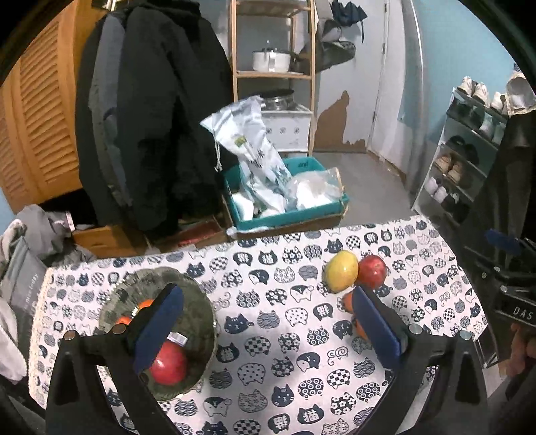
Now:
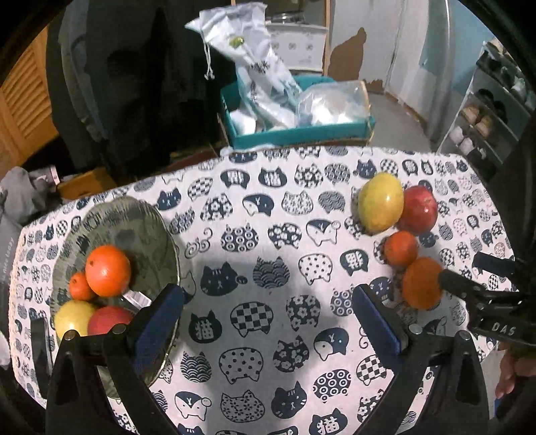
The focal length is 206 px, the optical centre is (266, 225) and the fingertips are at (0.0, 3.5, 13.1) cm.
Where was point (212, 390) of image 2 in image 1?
[233, 392]
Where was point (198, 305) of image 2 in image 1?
[223, 339]
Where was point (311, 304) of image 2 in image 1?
[293, 338]
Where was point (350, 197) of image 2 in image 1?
[321, 268]
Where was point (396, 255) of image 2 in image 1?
[353, 306]
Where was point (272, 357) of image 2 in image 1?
[270, 368]
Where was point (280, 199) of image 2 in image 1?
[273, 273]
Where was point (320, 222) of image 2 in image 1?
[299, 287]
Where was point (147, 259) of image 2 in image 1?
[182, 311]
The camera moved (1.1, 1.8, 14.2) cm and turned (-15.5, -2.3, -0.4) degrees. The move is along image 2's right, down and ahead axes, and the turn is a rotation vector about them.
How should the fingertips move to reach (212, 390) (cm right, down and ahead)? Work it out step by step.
Match in image 1: (233, 392)
Lens distortion: too large to triangulate
Depth ≈ 14.8 cm
Right of the camera ≈ -5.2 cm
Down from the camera ≈ 16.1 cm
Offset = (right, down, depth) − fingertips = (-5.2, 16.1, 14.8) − (0.0, 3.5, 13.1) = (-5.2, 12.6, 1.7) cm
Between the fingers? no
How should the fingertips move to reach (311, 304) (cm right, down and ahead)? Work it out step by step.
Match in image 1: (293, 338)
Lens distortion: too large to triangulate
Depth ≈ 20.3 cm
Right of the camera ≈ 4.7 cm
Down from the camera ≈ 8.3 cm
Offset = (right, down, depth) − fingertips = (4.7, 8.3, 20.3) − (0.0, 3.5, 13.1) = (4.7, 4.8, 7.2) cm
Between the fingers? no
